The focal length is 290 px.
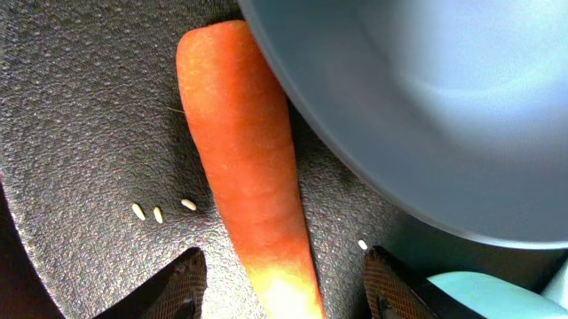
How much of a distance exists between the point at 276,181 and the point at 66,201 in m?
0.08

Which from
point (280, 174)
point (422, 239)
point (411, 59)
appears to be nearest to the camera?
point (280, 174)

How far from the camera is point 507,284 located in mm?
124

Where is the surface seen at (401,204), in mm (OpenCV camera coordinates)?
(28, 11, 70)

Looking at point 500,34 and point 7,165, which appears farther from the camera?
point 500,34

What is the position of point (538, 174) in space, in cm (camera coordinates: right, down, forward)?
(9.5, 0.5, 10.8)

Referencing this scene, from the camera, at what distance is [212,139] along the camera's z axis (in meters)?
0.08

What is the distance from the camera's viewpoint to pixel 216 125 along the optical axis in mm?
77

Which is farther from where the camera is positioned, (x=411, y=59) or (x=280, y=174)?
(x=411, y=59)

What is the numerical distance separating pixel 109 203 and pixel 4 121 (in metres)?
0.04

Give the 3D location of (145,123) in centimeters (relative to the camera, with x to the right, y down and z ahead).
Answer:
(-4.9, -1.3, 10.1)

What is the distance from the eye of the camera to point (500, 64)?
119 mm

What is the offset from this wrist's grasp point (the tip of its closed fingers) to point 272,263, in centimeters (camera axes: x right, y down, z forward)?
(-0.4, 0.1, 0.1)

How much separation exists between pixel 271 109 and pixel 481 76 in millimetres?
97

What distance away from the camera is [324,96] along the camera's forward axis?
2.83 inches

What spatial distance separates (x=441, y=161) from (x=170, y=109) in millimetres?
97

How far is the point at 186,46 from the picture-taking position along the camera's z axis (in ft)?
0.25

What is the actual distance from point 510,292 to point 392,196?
0.297ft

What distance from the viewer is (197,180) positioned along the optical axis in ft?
0.35

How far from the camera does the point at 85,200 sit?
10.2 cm

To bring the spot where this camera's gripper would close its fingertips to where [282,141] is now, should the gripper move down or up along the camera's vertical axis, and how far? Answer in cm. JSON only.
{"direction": "up", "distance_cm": 3.9}

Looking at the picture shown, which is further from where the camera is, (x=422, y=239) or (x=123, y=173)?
(x=422, y=239)

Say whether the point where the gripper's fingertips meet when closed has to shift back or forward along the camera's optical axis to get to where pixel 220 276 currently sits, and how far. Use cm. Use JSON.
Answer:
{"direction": "forward", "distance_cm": 2.3}

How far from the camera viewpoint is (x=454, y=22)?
112 millimetres

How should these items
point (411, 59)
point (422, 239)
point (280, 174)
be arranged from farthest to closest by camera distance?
point (422, 239) → point (411, 59) → point (280, 174)

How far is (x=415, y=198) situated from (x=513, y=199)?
0.156ft

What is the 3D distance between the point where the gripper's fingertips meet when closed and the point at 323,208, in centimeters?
3.3
